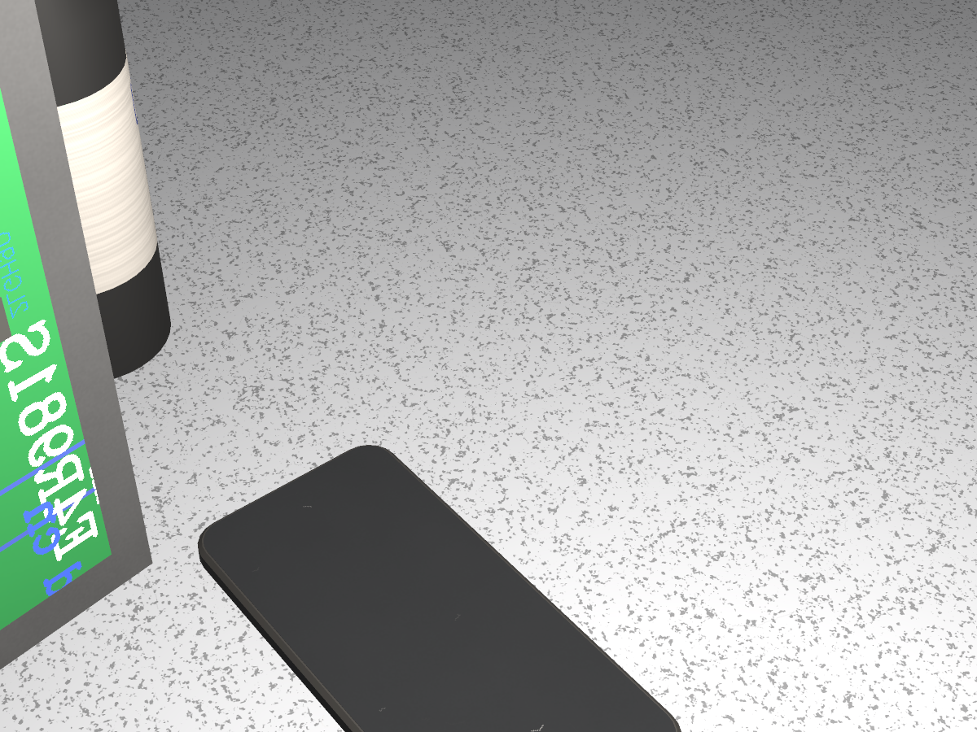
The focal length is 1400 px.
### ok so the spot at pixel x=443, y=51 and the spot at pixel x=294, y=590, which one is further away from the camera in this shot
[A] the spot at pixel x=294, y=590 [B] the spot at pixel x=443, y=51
B

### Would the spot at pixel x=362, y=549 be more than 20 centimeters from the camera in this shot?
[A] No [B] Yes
B

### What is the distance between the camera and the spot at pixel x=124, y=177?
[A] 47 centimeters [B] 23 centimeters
A

